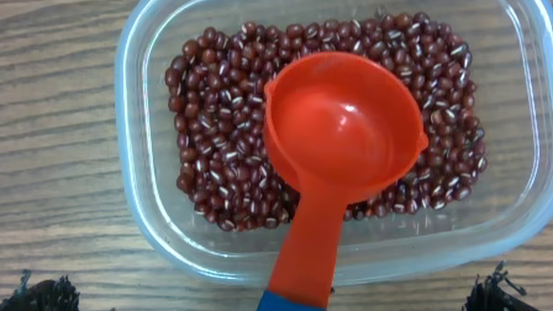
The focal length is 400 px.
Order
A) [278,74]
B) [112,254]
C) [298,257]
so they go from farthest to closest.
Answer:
[112,254] > [278,74] > [298,257]

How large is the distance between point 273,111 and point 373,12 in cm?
6.5

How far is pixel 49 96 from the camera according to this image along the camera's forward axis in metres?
0.211

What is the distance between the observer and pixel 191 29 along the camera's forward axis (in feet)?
0.538

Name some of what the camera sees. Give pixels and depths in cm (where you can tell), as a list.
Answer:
- clear tub [142,35]
- orange scoop [345,135]: 17.6 cm

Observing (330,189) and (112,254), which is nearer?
(330,189)

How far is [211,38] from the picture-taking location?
170mm

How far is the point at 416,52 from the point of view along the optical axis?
18.0cm

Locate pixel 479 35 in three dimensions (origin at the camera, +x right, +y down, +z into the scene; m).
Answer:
(0.089, -0.053, 0.176)

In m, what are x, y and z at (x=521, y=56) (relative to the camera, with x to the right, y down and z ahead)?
(0.092, -0.037, 0.151)

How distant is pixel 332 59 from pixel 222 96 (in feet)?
0.165

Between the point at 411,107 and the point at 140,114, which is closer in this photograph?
the point at 140,114

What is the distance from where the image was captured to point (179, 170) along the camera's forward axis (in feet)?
0.564

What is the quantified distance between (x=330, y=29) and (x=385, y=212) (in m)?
0.087

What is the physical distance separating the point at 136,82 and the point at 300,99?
69 millimetres

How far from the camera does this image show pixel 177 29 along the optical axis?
15.5cm

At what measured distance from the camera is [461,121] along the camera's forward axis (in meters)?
0.181

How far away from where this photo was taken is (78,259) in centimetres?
20.7
